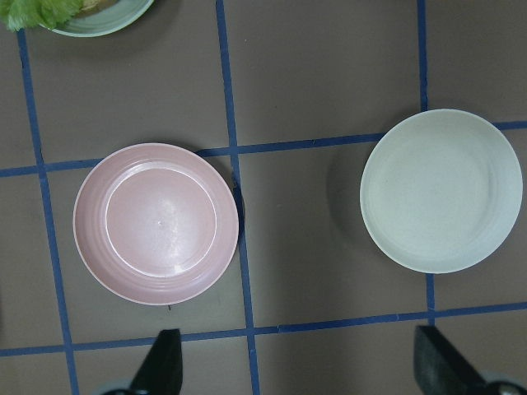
vertical fingertip jog to the cream-white plate located at (x=440, y=189) in wrist frame - 3.4 cm up
L/R offset from the gripper to the cream-white plate located at (x=440, y=189) - 21.0 cm to the right
gripper advance to level with the pale pink plate located at (x=156, y=223) - 33.1 cm
